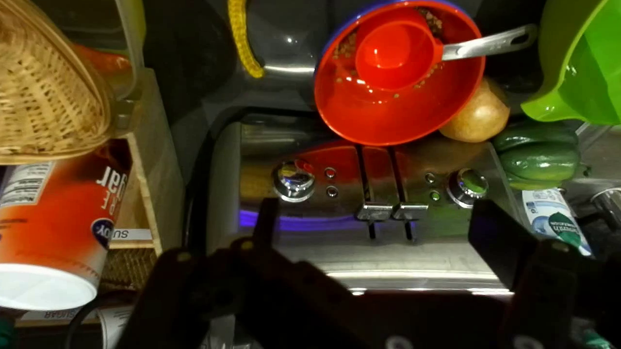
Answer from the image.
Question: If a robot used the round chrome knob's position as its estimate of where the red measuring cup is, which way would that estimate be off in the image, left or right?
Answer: Left

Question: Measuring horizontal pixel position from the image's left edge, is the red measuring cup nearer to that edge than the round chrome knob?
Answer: No

